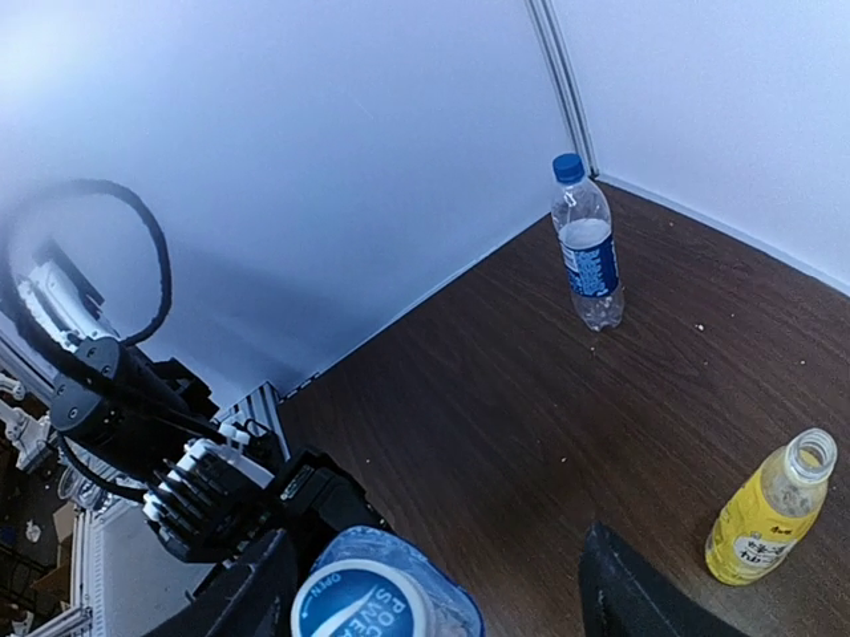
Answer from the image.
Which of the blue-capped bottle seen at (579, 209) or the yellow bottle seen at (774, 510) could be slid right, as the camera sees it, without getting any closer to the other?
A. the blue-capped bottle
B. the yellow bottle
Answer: B.
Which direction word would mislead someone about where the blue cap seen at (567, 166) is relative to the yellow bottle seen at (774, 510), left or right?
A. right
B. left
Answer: A.
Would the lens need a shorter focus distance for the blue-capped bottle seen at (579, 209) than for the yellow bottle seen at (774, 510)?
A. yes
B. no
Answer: B.
